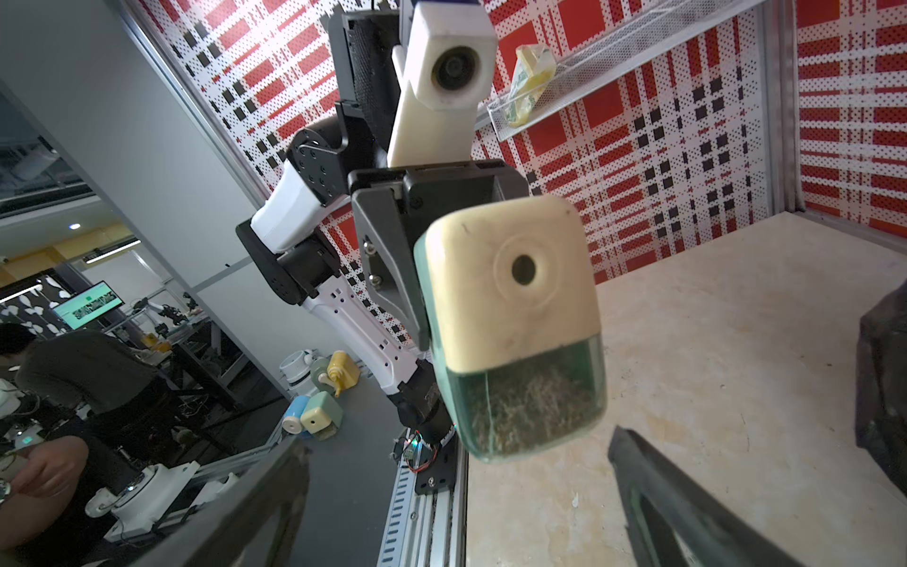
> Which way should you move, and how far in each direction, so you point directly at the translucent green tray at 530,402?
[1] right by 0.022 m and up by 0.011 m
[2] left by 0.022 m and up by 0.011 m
[1]
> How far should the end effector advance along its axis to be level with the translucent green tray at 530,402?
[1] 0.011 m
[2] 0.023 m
[1]
